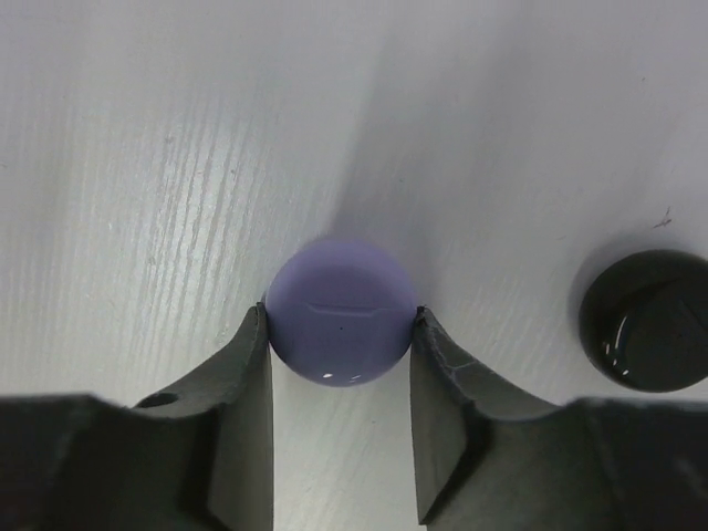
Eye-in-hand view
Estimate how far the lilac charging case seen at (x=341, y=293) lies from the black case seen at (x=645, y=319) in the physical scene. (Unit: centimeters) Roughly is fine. Approximately 10 cm.
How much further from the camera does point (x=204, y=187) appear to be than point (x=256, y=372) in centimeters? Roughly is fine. Point (x=204, y=187) sits 5 cm further back.
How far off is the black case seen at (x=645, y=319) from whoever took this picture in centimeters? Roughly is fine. The depth is 14 cm.
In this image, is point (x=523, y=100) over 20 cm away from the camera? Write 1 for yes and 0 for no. 0
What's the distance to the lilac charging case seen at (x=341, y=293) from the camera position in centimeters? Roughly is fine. About 13 cm from the camera.
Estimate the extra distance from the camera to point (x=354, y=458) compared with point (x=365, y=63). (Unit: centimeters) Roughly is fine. Approximately 4 cm.
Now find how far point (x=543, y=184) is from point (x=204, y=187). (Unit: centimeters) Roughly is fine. About 11 cm apart.
